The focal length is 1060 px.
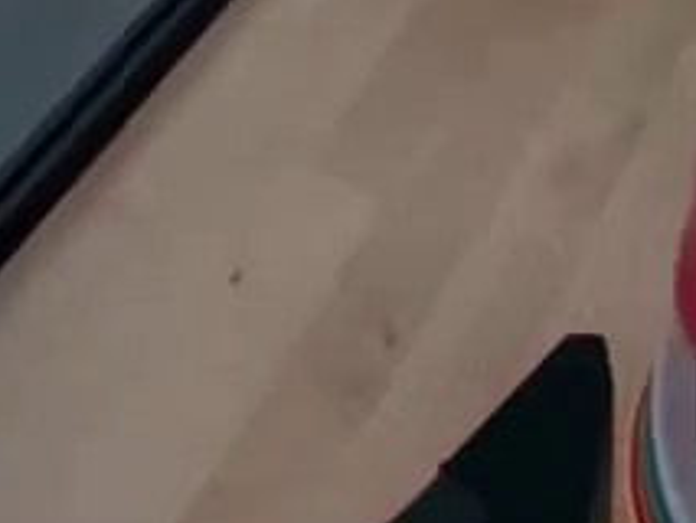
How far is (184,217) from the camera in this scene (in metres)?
0.475

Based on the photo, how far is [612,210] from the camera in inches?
17.74

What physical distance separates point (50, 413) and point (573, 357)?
36.9cm

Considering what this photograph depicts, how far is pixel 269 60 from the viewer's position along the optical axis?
1.687 feet

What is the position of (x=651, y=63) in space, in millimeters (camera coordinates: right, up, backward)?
(145, 95, -488)

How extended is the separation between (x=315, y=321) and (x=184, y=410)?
6.0 cm

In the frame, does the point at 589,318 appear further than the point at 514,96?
No

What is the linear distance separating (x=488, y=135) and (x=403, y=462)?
0.156 metres

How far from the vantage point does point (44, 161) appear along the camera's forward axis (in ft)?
1.571

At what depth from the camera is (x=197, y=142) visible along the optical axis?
49.5 centimetres

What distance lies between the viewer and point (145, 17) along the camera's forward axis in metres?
0.511

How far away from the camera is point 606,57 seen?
0.493 metres

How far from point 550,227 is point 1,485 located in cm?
23.4

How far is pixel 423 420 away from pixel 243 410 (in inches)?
2.73

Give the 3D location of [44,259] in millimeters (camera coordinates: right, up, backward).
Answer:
(-123, 2, -472)

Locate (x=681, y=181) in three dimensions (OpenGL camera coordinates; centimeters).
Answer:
(14.8, 3.5, -45.2)

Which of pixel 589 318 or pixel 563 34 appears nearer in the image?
pixel 589 318

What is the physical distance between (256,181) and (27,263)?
98 millimetres

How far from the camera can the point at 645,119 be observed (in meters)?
0.473

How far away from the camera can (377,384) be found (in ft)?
1.392
